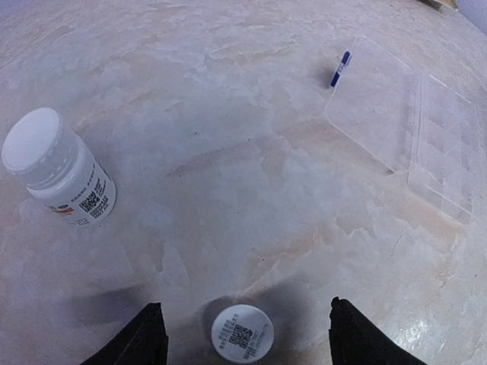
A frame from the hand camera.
Camera's-eye view: which sideways move, left or right, would risk hitting the capped bottle seen at column 57, row 175?
left
Suppose this picture is shown in a mirrored, selfie-style preview. Does the cap seen at column 242, row 333 appear on the right or left side of the capped bottle seen at column 57, row 175?
left
